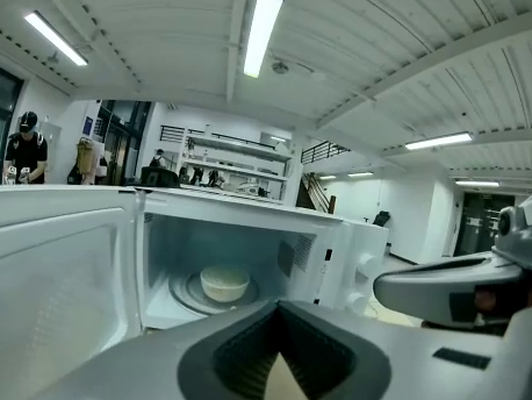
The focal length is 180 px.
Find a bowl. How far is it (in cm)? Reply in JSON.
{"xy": [225, 284], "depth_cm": 31.8}
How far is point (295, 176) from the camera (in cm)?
357.6
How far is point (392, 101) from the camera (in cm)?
226.8
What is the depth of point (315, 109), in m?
3.18
